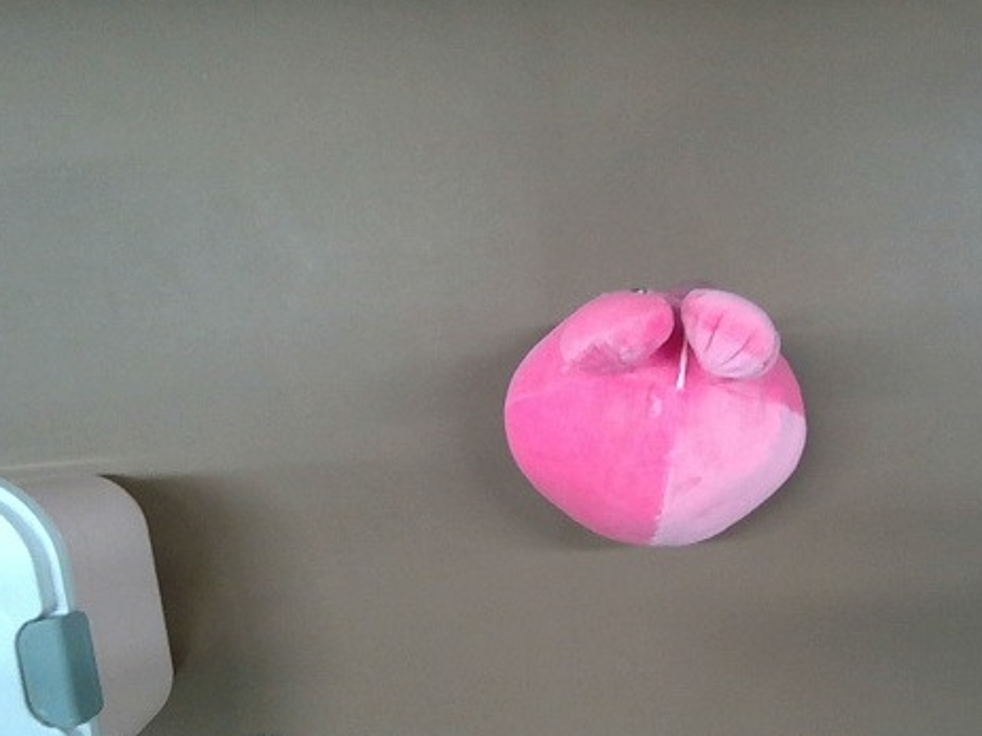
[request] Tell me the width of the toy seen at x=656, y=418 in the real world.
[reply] 0.181m
